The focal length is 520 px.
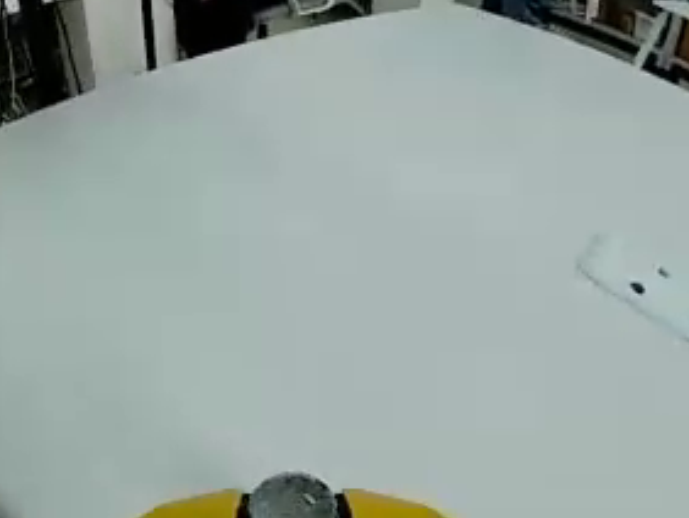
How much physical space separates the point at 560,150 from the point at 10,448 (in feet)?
1.445

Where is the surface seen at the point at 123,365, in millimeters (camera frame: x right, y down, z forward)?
(-96, 47, 209)

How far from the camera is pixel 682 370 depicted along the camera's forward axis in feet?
0.764

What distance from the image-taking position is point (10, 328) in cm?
21.6

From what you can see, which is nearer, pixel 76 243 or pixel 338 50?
pixel 76 243

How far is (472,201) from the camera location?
0.335m

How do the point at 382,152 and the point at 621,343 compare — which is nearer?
the point at 621,343

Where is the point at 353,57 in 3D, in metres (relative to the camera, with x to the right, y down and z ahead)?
(0.015, -0.224, 0.548)

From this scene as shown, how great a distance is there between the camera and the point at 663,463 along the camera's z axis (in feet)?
0.625

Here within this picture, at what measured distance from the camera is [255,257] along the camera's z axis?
0.898ft

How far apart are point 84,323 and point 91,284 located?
28 millimetres

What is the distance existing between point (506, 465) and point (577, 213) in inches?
8.24

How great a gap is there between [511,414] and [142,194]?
0.252m

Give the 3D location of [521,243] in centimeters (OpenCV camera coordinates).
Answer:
(10.9, -1.0, 30.4)

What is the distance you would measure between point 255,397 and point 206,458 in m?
0.034

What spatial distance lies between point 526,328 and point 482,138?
8.33 inches

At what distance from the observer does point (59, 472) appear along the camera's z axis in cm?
16.5

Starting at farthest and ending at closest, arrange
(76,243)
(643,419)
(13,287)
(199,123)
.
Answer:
(199,123) > (76,243) > (13,287) > (643,419)

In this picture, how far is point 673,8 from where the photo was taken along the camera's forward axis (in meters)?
2.101

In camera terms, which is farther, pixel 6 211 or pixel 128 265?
pixel 6 211

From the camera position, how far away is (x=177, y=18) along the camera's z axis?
1.997 metres

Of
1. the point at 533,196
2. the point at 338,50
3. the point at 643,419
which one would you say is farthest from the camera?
the point at 338,50

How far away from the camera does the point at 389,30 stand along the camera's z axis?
66.2cm
